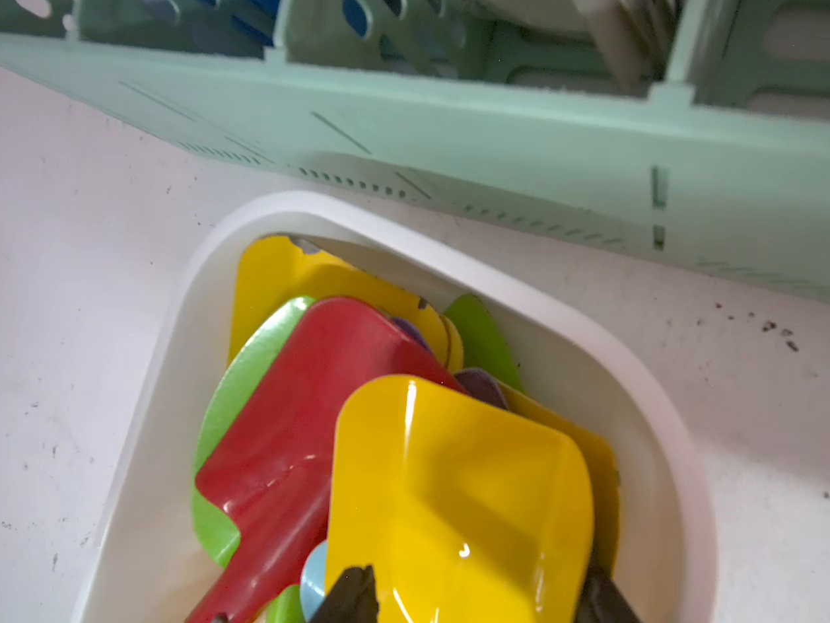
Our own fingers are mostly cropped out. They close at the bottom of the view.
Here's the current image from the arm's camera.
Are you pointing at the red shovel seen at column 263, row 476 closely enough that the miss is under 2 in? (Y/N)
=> N.
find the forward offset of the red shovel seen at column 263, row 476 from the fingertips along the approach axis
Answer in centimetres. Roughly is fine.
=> 5 cm.
